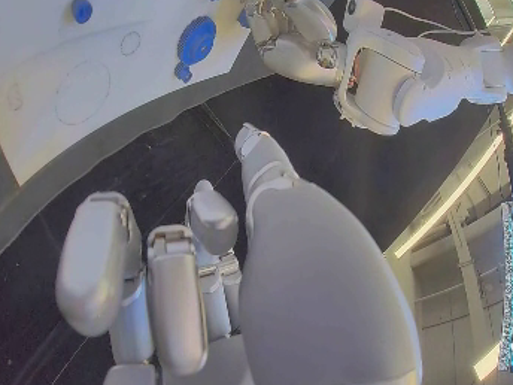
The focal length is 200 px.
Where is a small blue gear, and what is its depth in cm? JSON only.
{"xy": [197, 41], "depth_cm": 21.7}
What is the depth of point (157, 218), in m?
0.75
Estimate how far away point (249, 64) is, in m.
0.46
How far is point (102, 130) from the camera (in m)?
0.20
